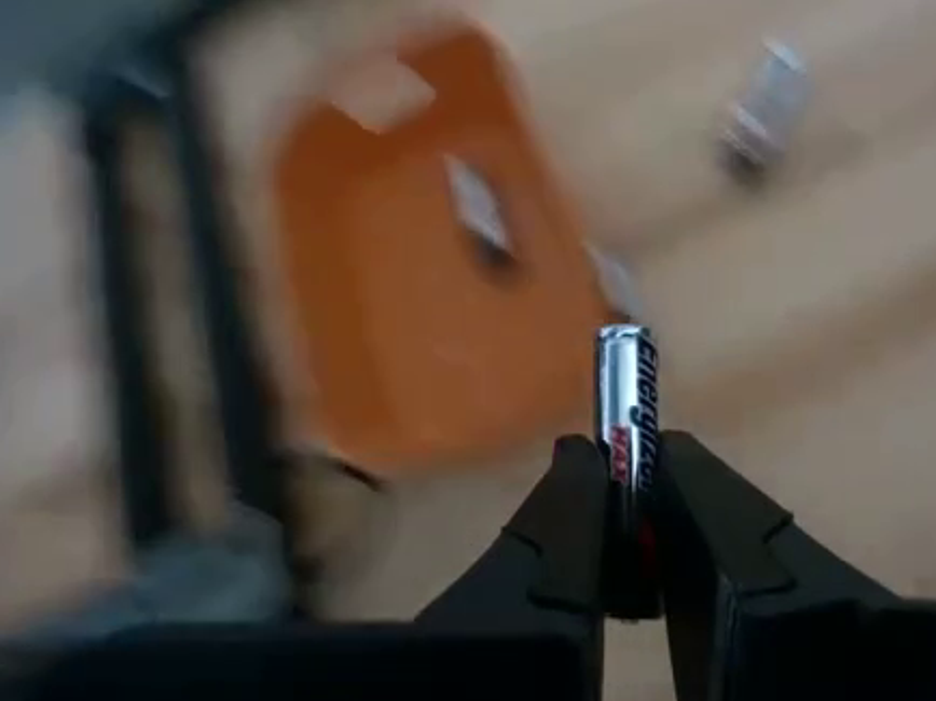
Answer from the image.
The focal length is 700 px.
Not the length, the width: how wide is the silvery battery located at 766,108?
=> approximately 1.0 inches
Is the silvery-dark battery located at 628,356 farther from the camera than the silvery battery located at 766,108, or is it the other way around?
=> the silvery battery
